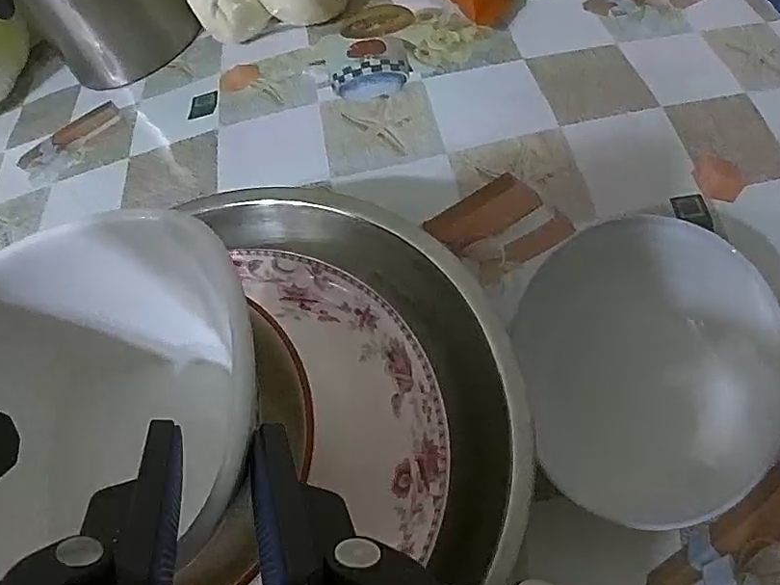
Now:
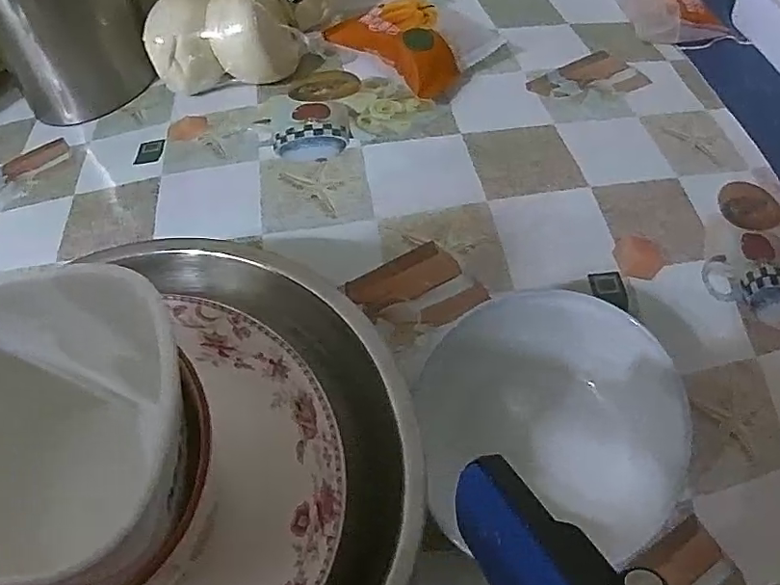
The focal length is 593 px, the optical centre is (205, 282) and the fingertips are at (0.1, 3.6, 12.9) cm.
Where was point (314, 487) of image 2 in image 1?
[414, 442]
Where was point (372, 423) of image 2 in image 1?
[469, 369]
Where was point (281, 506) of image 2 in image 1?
[380, 466]
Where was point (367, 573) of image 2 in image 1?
[477, 533]
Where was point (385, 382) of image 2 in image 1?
[481, 323]
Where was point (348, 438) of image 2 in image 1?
[446, 387]
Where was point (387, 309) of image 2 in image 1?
[470, 247]
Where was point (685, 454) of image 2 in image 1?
out of view
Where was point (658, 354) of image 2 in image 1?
[753, 278]
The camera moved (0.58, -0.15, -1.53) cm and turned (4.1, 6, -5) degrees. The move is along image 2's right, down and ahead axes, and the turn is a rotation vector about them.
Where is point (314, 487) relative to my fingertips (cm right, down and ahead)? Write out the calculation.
Match in image 1: (414, 442)
Lens distortion: too large to triangulate
Depth ≈ 20.4 cm
Right of the camera ≈ 3.9 cm
Down from the camera ≈ 7.4 cm
From the fingertips = (right, down, depth) - fingertips = (3.9, 7.4, 20.4) - (0.1, 3.6, 12.9) = (3.8, 3.8, 7.5) cm
Between the fingers? no
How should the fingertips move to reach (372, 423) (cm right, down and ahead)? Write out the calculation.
Match in image 1: (469, 369)
Lens distortion: too large to triangulate
Depth ≈ 20.0 cm
Right of the camera ≈ 5.9 cm
Down from the camera ≈ 5.0 cm
From the fingertips = (right, down, depth) - fingertips = (5.9, 5.0, 20.0) - (0.1, 3.6, 12.9) = (5.8, 1.4, 7.1) cm
Between the fingers? no
